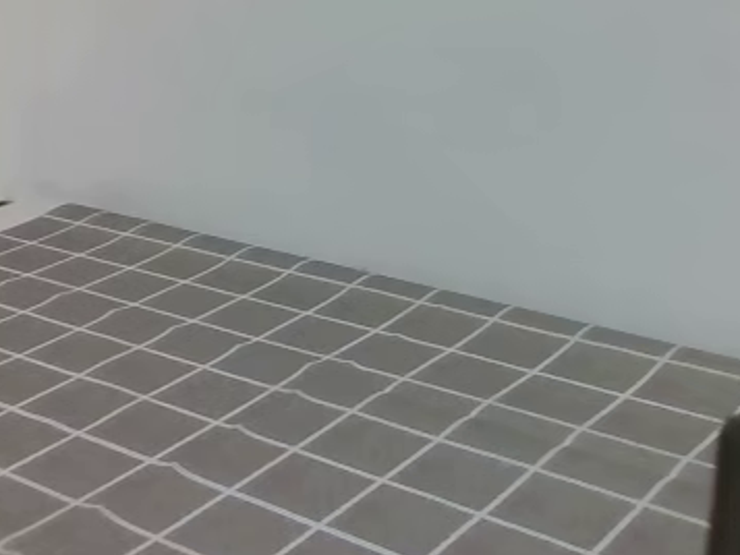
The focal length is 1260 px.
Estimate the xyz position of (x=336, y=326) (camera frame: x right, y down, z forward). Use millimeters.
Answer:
(-17, 25, 649)

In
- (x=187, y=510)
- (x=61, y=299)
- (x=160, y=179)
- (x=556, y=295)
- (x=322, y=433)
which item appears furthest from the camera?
(x=160, y=179)

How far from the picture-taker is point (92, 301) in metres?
0.70

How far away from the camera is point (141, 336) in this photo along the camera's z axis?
0.65 meters

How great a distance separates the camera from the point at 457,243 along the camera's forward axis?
0.67m

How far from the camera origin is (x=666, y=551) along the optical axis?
44.8cm

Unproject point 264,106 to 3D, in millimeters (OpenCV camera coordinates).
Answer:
(-61, -99, 729)

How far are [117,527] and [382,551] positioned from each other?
0.10 m

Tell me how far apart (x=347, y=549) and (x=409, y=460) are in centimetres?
6.7

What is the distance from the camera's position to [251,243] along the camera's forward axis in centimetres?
77.4

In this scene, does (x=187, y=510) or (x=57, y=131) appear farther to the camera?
(x=57, y=131)

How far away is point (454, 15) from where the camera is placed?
0.62 metres

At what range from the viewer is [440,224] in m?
0.68

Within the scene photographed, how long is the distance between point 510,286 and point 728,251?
0.12 metres

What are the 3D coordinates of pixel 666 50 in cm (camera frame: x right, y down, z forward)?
(13.1, -10.1, 55.7)

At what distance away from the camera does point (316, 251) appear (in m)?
0.74

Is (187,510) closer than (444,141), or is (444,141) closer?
(187,510)

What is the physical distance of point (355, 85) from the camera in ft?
2.23

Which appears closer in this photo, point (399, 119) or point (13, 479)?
point (13, 479)

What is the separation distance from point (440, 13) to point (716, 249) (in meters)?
0.18

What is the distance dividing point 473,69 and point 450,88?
0.062 feet

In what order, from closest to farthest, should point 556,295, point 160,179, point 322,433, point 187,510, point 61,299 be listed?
point 187,510
point 322,433
point 556,295
point 61,299
point 160,179

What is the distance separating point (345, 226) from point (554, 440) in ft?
0.77
